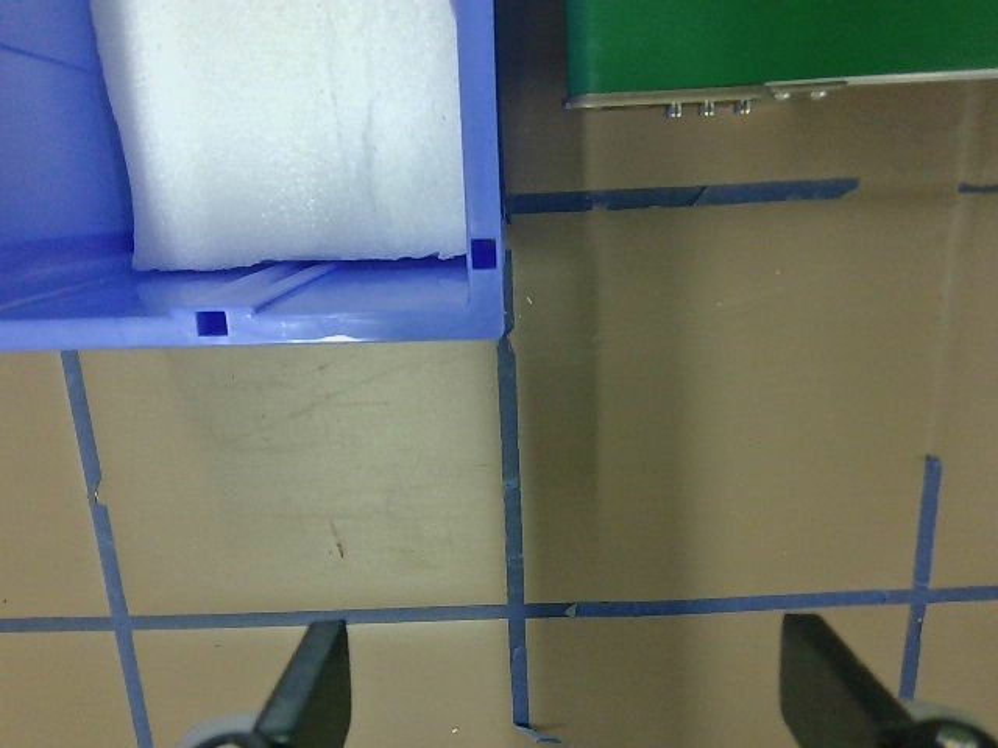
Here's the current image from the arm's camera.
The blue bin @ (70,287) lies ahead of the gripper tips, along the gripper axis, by 0.16 m.
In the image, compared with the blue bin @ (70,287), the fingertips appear lower.
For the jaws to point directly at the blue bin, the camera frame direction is up.
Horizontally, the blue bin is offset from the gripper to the left.
